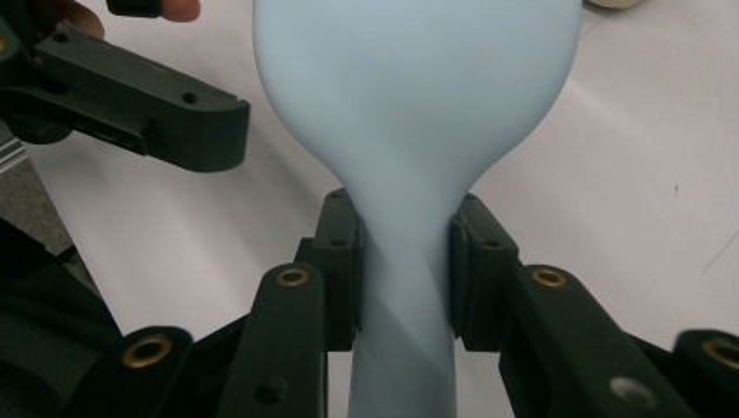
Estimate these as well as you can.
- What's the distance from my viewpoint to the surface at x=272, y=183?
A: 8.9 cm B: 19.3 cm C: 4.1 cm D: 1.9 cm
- B
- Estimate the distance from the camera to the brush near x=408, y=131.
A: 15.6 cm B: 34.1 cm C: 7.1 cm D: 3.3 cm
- C
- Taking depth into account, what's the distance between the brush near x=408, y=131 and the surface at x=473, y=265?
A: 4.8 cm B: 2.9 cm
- B
